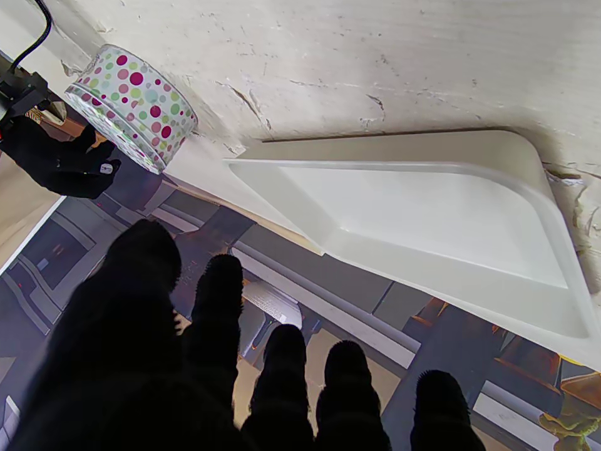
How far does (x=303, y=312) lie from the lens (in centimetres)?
58.9

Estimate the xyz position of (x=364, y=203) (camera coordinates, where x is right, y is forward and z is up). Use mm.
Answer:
(65, 363, 22)

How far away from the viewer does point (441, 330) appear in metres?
0.518

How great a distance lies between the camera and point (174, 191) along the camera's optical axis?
873 millimetres

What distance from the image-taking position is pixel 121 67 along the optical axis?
1.136ft

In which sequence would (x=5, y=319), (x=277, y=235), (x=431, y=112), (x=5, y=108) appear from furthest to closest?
(x=5, y=319), (x=277, y=235), (x=5, y=108), (x=431, y=112)

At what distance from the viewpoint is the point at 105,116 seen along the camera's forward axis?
1.111 feet

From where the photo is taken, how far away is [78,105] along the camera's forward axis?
14.16 inches

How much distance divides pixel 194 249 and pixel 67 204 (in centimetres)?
60.2

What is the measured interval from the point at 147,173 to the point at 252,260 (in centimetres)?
50.0

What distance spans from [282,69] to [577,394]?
20.21 inches

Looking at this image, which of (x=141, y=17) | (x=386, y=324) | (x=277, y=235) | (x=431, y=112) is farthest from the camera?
(x=277, y=235)

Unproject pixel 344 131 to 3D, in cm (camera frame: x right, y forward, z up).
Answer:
(3.3, 27.0, 7.3)

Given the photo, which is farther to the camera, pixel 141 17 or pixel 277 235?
pixel 277 235

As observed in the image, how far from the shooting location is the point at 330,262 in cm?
62.9

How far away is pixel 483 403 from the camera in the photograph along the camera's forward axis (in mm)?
458

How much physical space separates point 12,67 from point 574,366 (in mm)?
777

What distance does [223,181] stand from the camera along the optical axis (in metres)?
0.659

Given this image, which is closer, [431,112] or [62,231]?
[431,112]

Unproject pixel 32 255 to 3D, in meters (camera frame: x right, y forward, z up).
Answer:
(-0.820, 0.967, -0.091)

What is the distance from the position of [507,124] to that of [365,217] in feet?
0.719

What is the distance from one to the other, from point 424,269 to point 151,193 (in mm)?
759

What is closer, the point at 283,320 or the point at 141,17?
the point at 141,17
